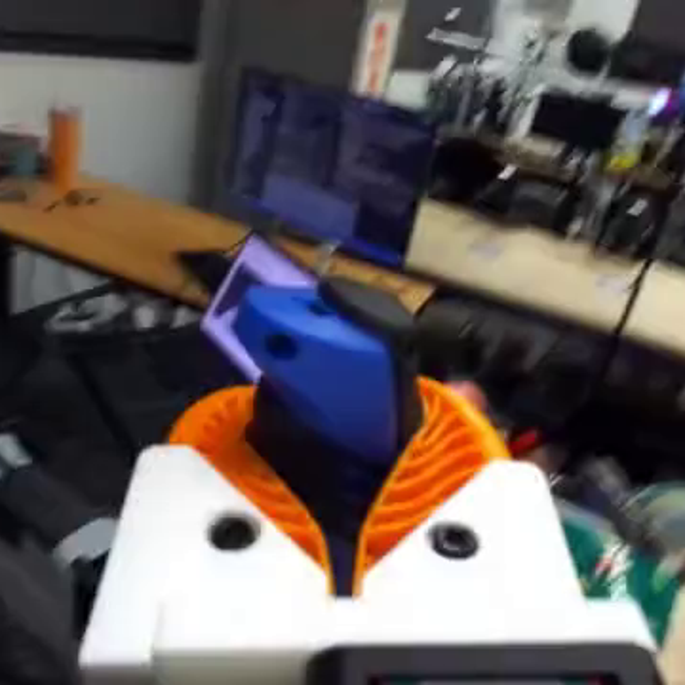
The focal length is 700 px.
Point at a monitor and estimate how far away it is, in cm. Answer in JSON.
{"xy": [332, 158], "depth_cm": 167.2}
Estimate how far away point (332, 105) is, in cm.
164.3
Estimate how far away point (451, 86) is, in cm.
428.3
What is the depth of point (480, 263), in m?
2.36
